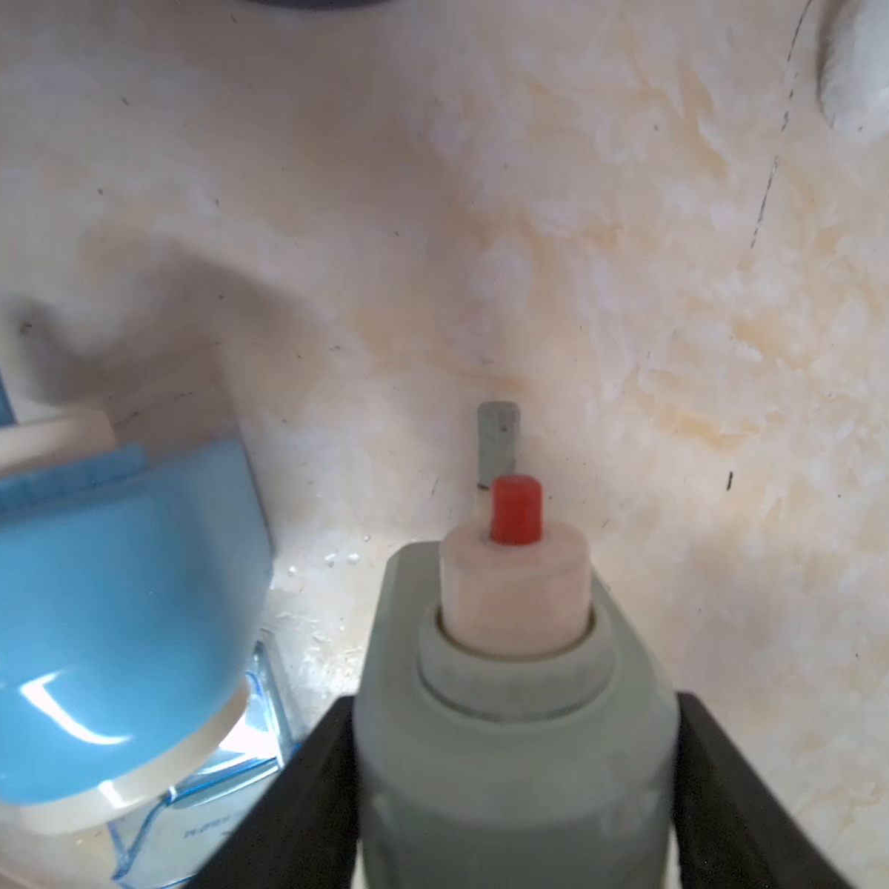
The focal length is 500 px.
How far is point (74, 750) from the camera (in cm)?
10.2
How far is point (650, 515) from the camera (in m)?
0.242
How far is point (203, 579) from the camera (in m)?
0.117
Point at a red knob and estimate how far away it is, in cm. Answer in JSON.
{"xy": [515, 507], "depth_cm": 8.1}
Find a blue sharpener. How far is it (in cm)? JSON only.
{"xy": [65, 616], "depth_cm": 9.8}
